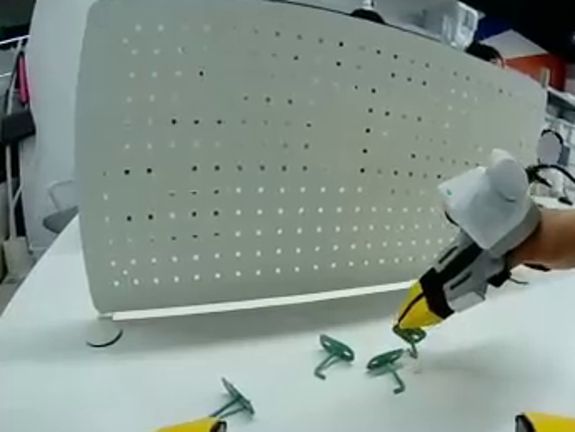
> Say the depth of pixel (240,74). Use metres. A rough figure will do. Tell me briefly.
Relative to the camera, pixel (240,74) sits at a depth of 0.36 metres.
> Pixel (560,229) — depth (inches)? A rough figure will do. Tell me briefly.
The z-distance from the camera to pixel (560,229) is 9 inches.
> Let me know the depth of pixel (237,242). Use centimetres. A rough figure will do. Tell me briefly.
Pixel (237,242) lies at roughly 42 centimetres from the camera.
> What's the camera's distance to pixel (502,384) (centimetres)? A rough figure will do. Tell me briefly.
Pixel (502,384) has a depth from the camera of 29 centimetres.
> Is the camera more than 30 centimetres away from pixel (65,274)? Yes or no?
yes
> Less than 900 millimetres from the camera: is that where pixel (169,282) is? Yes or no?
yes
